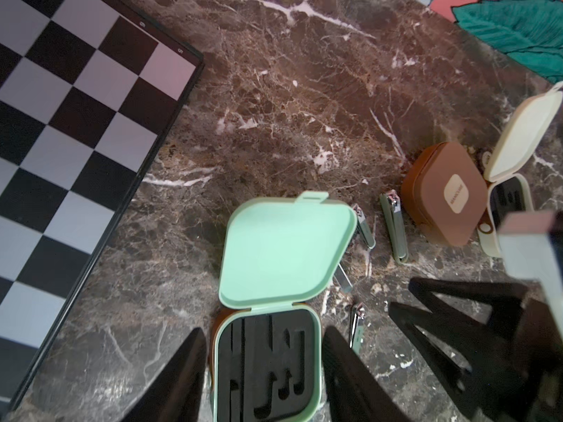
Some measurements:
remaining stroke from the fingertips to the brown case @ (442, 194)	20.4 centimeters
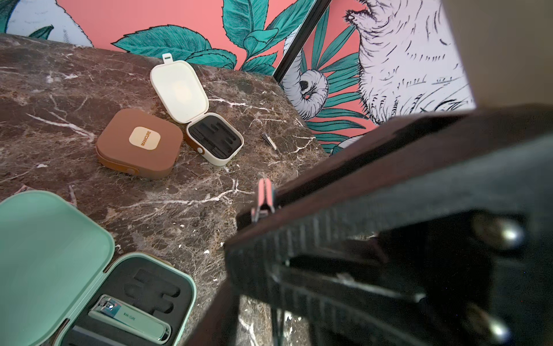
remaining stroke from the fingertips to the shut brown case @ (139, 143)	23.4 centimeters
